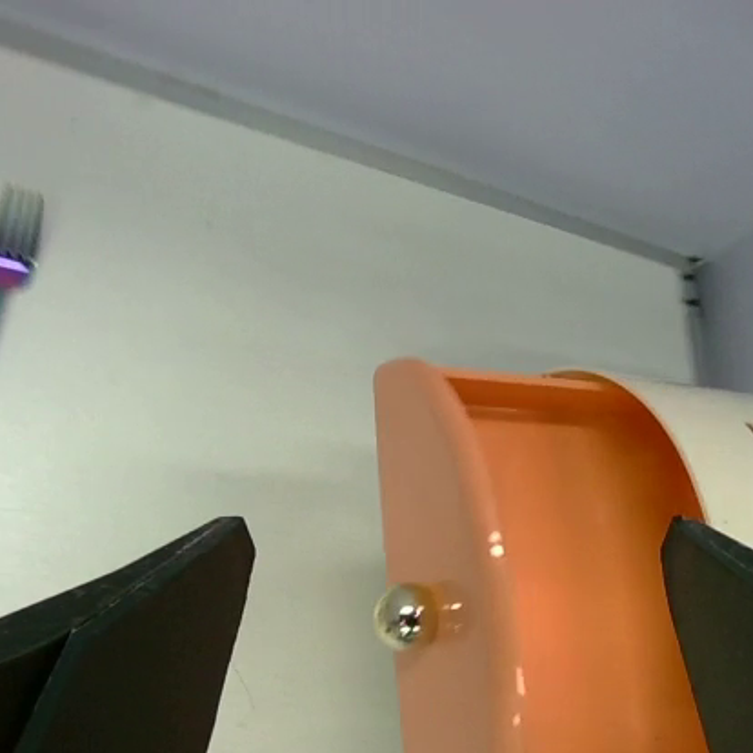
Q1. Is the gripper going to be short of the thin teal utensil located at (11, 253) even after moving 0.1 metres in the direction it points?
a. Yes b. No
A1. a

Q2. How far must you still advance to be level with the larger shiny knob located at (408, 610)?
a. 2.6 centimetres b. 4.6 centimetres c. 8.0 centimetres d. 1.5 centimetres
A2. a

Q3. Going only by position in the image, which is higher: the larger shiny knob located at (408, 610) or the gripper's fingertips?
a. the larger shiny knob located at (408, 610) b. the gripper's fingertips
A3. b

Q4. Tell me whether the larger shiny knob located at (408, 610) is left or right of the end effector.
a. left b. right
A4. a

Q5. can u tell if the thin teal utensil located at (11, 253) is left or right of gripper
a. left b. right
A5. a

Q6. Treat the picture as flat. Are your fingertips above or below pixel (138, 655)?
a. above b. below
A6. a

